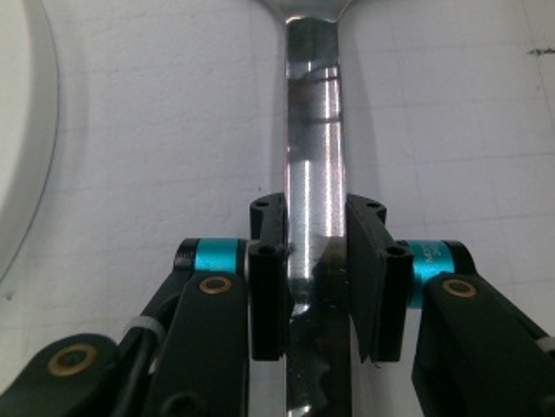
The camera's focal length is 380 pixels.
Comparing point (316, 350) and point (500, 44), the smaller distance from the camera belongs to point (316, 350).
Seen from the camera, point (321, 32) lies at a depth of 105 mm.
Between point (189, 127) and point (300, 171), the nearer to the camera turns out to be point (300, 171).
